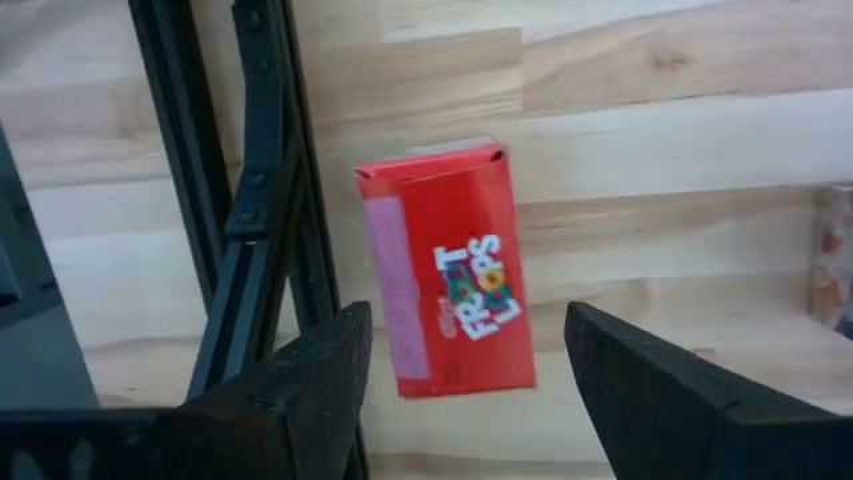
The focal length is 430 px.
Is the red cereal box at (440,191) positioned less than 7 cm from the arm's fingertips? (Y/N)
Y
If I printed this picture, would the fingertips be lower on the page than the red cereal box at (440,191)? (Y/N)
Y
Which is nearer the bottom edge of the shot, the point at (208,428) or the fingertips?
the point at (208,428)
